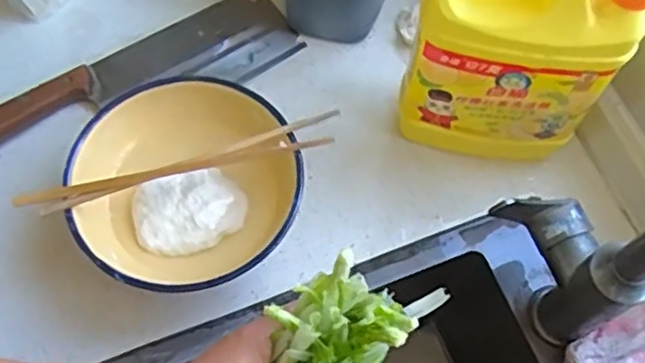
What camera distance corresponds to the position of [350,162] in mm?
587

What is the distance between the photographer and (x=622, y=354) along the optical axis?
49.4 centimetres

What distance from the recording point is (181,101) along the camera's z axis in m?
0.53

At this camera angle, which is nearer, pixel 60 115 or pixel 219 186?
pixel 219 186

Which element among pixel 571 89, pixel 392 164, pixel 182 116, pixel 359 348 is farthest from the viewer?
pixel 392 164

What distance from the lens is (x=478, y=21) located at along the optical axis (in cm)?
43.0

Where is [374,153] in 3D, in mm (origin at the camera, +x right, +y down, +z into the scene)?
(46, -24, 593)

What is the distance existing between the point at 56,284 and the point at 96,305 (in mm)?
40

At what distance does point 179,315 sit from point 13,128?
22.5cm

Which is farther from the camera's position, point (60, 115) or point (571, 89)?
point (60, 115)

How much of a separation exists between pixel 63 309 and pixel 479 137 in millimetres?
363

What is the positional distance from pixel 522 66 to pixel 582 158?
0.598 feet

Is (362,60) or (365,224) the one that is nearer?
(365,224)

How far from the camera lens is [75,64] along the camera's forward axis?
61.4 centimetres

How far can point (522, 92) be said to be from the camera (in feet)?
1.60

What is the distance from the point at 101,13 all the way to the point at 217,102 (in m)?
0.21

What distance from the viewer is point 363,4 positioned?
0.60m

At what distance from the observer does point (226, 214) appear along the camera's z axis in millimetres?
528

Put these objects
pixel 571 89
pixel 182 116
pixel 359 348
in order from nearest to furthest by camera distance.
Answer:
1. pixel 359 348
2. pixel 571 89
3. pixel 182 116

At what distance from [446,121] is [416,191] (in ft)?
0.24

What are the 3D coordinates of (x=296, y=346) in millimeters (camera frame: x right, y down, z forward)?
(-16, 101, 413)

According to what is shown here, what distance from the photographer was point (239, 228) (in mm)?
529

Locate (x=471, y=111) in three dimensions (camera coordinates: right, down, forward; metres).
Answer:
(0.114, -0.054, 0.519)
